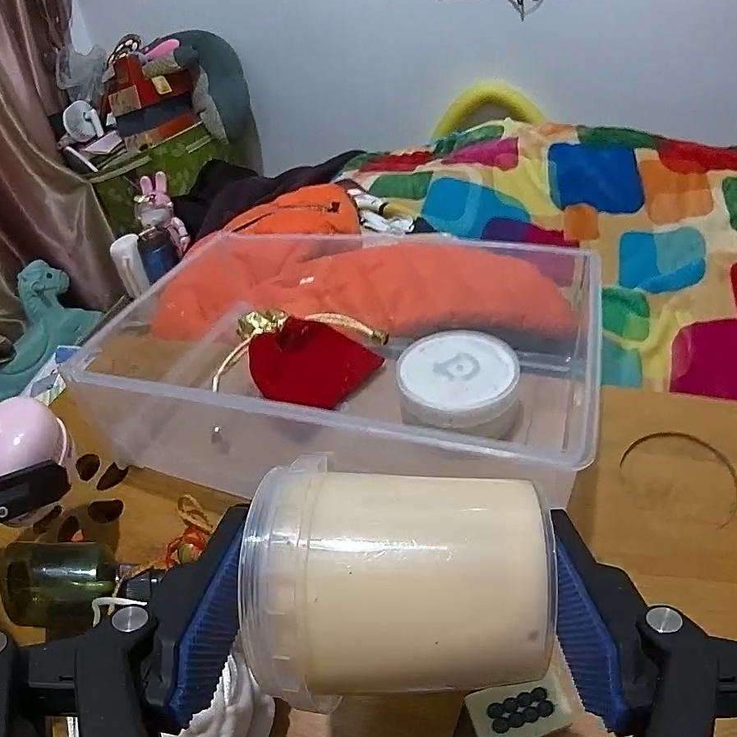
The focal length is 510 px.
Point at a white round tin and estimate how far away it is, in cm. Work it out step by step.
Location: (457, 377)
Edge pixels: (397, 384), (519, 384)
Apparent size = 519 - 397 = 122 px
Physical size ≈ 6.2 cm
Distance from the camera = focal length × physical size / apparent size = 510 × 6.2 / 122 = 25.9 cm
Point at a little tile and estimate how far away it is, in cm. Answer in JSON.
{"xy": [521, 714], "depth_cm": 14.5}
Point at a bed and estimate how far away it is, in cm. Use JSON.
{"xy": [730, 274], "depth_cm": 49.2}
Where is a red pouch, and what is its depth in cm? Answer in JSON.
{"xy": [311, 361], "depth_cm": 30.9}
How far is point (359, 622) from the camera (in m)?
0.094
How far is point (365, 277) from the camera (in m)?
0.319
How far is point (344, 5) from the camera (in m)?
1.303
